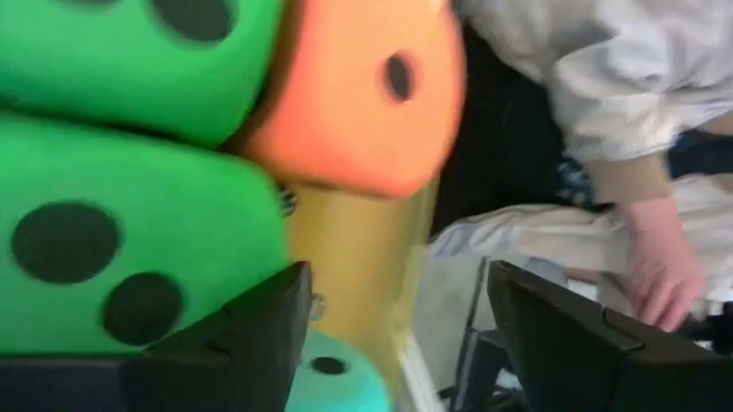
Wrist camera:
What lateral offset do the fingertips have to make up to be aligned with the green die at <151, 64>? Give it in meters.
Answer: Around 0.05 meters to the left.
